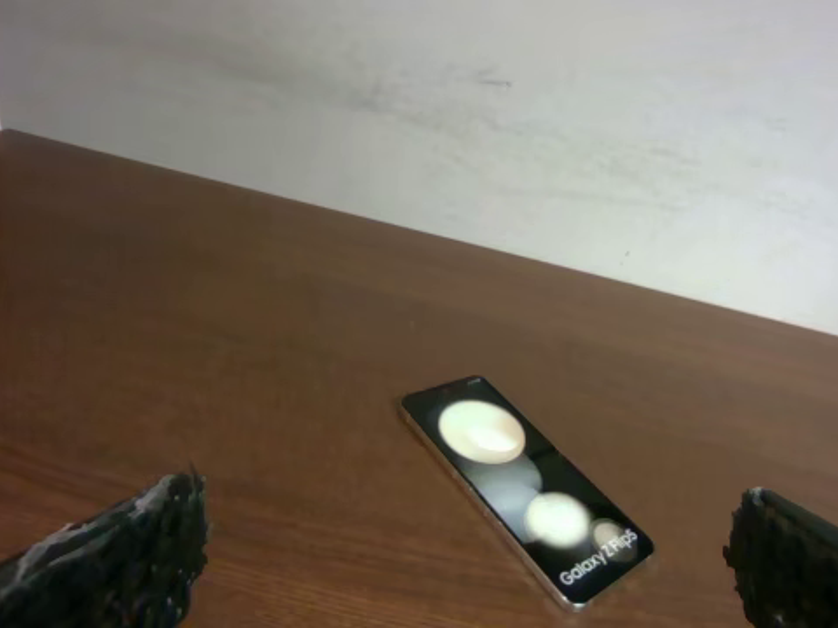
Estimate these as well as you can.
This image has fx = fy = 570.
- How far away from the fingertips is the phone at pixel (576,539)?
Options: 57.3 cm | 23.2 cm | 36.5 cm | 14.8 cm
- 23.2 cm
